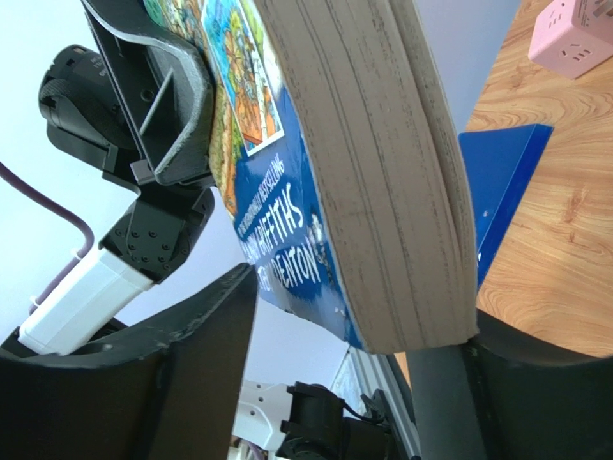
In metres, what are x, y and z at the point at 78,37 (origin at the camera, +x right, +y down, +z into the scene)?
(-0.373, -0.316, 0.685)

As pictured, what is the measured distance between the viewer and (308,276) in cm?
9.7

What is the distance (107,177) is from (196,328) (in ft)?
0.805

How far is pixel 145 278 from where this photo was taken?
1.107 ft

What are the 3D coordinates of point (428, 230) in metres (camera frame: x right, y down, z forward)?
(0.022, 0.000, 0.074)

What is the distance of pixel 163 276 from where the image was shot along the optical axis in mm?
333

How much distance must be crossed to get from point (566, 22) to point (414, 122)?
409 millimetres

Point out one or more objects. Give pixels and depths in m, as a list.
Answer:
- pink power cube [583, 33]: 0.363 m

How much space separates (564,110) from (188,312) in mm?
466

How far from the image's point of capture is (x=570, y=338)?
31.6 cm

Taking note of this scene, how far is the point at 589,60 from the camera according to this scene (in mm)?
388

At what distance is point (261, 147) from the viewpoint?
10.1cm

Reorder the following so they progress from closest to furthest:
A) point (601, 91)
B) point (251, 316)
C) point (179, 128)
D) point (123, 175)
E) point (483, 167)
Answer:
point (251, 316) < point (179, 128) < point (123, 175) < point (601, 91) < point (483, 167)

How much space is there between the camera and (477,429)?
0.066m

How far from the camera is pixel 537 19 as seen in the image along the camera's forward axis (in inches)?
16.51

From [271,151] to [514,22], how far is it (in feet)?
2.268

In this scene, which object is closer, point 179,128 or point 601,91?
point 179,128

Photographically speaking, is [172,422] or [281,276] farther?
[281,276]
